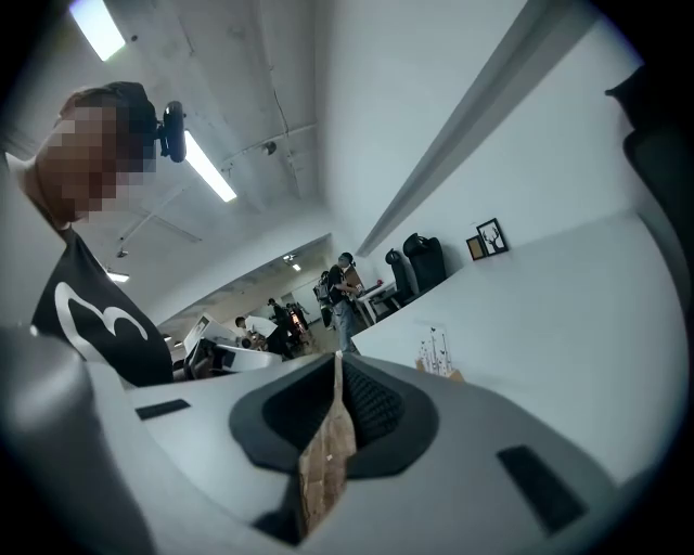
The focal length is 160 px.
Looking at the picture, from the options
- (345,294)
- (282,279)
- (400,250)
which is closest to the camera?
(400,250)

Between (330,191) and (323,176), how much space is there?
0.27 m

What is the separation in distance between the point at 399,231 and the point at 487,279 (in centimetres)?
116.3

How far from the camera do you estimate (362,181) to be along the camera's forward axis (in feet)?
4.92

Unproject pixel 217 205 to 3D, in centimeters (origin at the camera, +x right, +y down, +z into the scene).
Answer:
(-222.5, -126.5, 234.3)

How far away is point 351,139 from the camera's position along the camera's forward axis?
4.062 feet

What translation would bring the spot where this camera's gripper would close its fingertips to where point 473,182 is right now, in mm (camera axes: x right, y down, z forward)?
(714, -568, 578)

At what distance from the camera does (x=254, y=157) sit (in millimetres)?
1742

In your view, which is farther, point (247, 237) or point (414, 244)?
point (247, 237)

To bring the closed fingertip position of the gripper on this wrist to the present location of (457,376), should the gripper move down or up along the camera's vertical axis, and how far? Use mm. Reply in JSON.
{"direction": "down", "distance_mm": 98}

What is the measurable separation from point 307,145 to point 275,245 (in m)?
1.81

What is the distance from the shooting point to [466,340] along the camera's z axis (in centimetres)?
33.6

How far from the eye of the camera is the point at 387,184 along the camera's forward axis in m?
1.18

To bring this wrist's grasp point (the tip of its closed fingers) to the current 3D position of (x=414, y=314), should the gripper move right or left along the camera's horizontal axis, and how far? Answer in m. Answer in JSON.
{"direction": "right", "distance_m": 0.328}

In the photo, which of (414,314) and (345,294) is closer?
(414,314)

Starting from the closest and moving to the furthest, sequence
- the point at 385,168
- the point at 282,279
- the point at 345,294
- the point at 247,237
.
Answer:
the point at 385,168
the point at 345,294
the point at 247,237
the point at 282,279

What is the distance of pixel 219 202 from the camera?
2.30 metres

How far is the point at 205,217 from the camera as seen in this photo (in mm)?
2433

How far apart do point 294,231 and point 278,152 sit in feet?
4.78

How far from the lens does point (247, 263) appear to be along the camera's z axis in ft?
9.48

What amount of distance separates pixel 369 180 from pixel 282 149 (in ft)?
4.80

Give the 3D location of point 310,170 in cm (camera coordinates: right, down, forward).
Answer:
(-55.5, -179.3, 246.0)

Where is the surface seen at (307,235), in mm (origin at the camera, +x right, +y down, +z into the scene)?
(-698, -796, 3074)

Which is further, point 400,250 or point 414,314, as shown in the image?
point 400,250

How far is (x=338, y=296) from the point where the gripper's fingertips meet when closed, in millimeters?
2354

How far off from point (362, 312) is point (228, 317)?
399.8 centimetres

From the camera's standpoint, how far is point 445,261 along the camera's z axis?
1218mm
